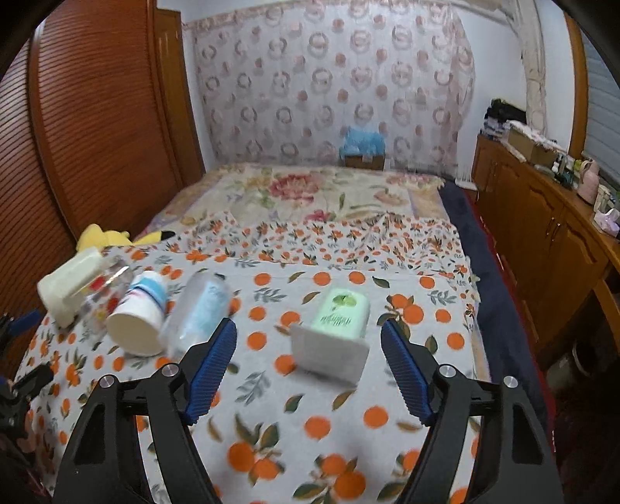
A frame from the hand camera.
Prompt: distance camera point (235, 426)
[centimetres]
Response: 16.2 centimetres

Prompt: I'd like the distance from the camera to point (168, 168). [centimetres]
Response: 110.0 centimetres

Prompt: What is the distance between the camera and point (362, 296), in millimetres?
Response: 209 millimetres

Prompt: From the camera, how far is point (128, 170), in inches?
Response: 32.5 inches

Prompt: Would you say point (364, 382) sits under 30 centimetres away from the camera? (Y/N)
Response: Y

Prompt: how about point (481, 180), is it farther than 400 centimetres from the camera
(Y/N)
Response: N

